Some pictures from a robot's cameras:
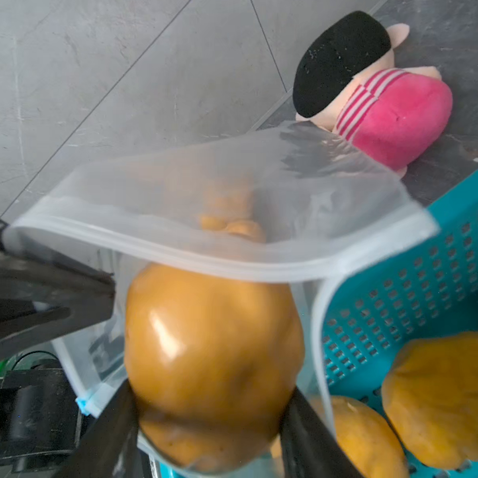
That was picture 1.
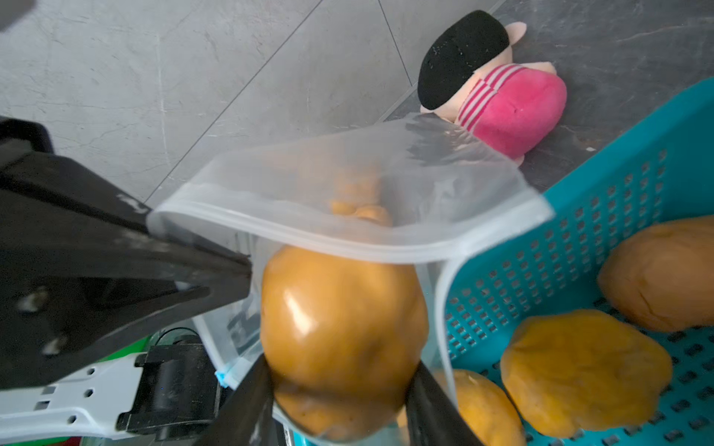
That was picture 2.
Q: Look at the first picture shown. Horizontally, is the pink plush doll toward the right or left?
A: right
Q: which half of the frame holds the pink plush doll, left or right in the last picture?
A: right
